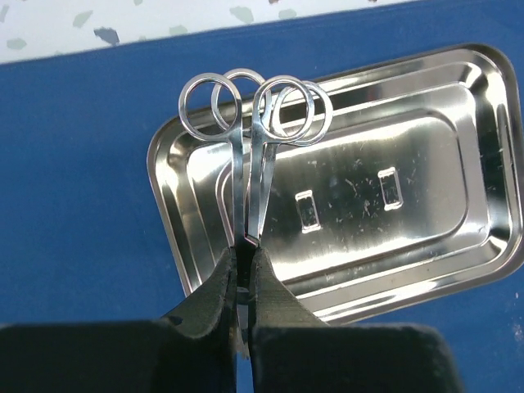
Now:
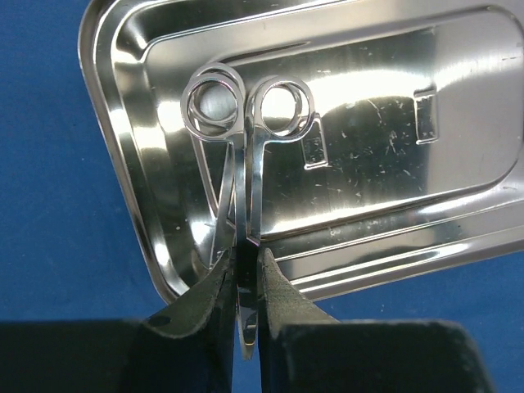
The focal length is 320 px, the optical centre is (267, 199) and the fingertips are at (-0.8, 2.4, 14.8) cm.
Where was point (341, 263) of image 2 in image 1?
[337, 301]
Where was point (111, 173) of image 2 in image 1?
[164, 240]
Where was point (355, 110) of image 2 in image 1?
[337, 187]
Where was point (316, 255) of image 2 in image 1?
[317, 296]
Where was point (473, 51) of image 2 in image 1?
[420, 142]
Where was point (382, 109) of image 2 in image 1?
[357, 185]
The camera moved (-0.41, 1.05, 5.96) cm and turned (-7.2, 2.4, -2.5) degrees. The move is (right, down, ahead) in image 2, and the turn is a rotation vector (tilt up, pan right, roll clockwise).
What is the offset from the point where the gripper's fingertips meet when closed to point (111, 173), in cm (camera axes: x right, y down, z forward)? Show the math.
In image 1: (164, 240)
Lens distortion: small
Without the rotation = (164, 240) rotated by (7.2, -2.4, 2.5) degrees = (149, 195)
Disparity in x = 149 - 111 = 38 px
Pixels from centre = 149 - 267 = -118 px
Depth = (focal length * move right - pixels from centre * move ahead) / disparity = (320 * (-0.41) - (-118) * 5.96) / 38 = (-131.2 - (-703.28)) / 38 = 572.08 / 38 = 15.1 cm
Right of the camera = (x - centre x) * depth / focal length = (111 - 267) * 15.1 / 320 = -7.4 cm
Down from the camera = (y - centre y) * depth / focal length = (173 - 199) * 15.1 / 320 = -1.2 cm
From the fingertips = (right, down, depth) - fingertips = (-7.4, -1.2, 15.1) - (-0.8, 2.4, 14.8) = (-6.6, -3.6, 0.3) cm
Between the fingers? no
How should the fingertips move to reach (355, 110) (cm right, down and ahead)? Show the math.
In image 1: (337, 187)
Lens distortion: small
Without the rotation = (337, 187) rotated by (7.2, -2.4, 2.5) degrees = (325, 149)
Disparity in y = 149 - 110 = 39 px
Pixels from centre = 149 - 199 = -50 px
Depth = (focal length * move down - pixels from centre * move ahead) / disparity = (320 * 1.05 - (-50) * 5.96) / 39 = (336 - (-298)) / 39 = 634 / 39 = 16.3 cm
Right of the camera = (x - centre x) * depth / focal length = (355 - 267) * 16.3 / 320 = 4.5 cm
Down from the camera = (y - centre y) * depth / focal length = (110 - 199) * 16.3 / 320 = -4.5 cm
From the fingertips = (right, down, depth) - fingertips = (4.5, -4.5, 16.3) - (-0.8, 2.4, 14.8) = (5.3, -6.9, 1.5) cm
Between the fingers? no
